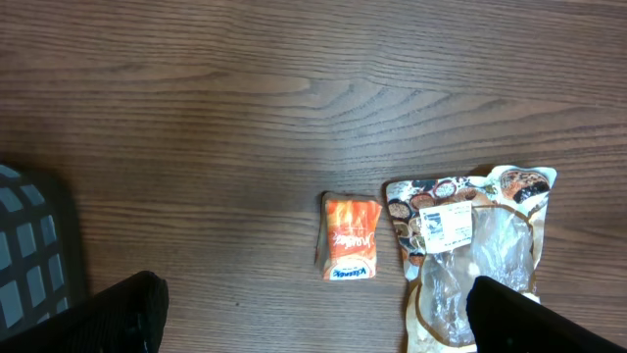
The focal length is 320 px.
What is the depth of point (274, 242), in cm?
30.7
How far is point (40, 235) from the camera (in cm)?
23.9
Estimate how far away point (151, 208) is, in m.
0.294
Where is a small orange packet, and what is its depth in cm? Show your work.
Location: (351, 249)
Edge pixels: (344, 279), (352, 195)
Apparent size = sqrt((352 - 344)**2 + (279 - 195)**2) = 84 px
True size ~ 7.5 cm
Depth = focal length * true size / apparent size = 320 * 7.5 / 84 = 28.6 cm
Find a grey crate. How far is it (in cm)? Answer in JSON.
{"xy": [29, 244], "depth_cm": 22.6}
